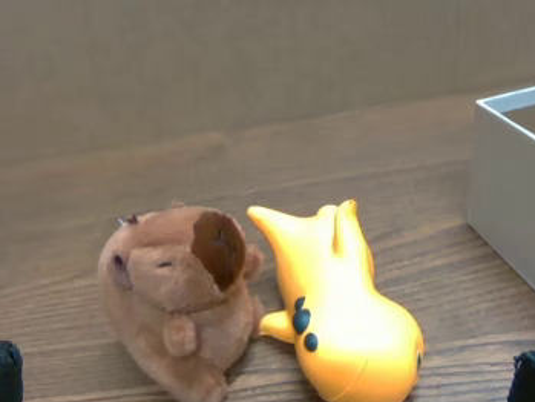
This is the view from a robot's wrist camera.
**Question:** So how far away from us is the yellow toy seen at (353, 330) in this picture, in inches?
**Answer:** 9.3 in

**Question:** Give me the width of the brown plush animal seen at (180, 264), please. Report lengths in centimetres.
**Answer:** 9.7 cm

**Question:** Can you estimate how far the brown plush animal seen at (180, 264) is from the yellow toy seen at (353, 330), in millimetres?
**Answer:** 90 mm

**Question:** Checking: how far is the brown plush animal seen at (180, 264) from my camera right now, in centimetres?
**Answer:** 24.5 cm

